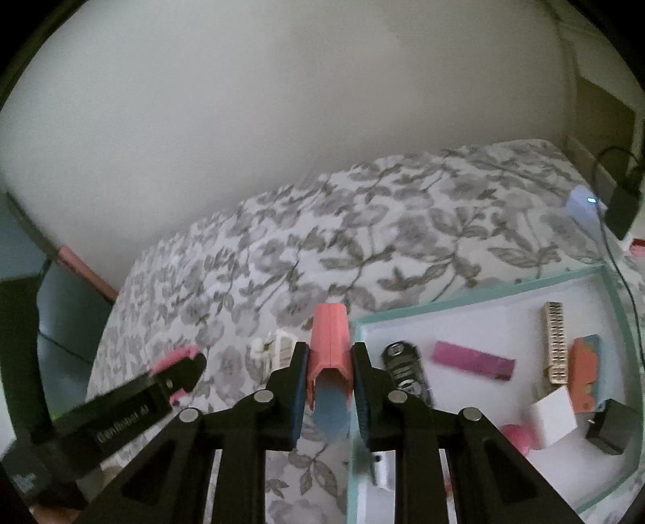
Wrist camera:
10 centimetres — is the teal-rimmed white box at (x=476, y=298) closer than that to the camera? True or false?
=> False
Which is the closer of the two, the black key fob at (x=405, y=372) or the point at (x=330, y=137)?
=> black key fob at (x=405, y=372)
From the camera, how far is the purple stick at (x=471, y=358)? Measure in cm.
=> 18.4
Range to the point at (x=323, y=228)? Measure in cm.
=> 36.9
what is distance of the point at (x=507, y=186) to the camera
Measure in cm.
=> 27.0
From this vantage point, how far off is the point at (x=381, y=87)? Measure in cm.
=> 33.0
